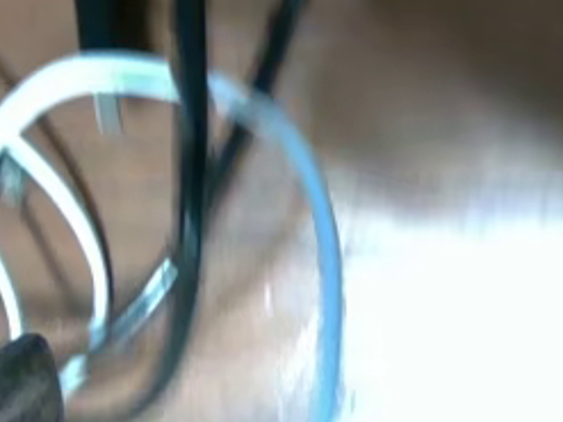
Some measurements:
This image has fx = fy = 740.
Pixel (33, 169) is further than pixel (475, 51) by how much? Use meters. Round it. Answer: Just about 0.05 metres.
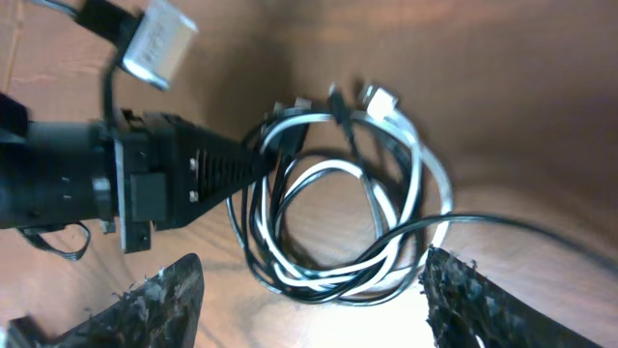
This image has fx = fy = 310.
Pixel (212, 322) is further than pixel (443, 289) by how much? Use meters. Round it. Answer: Just about 0.18 metres.
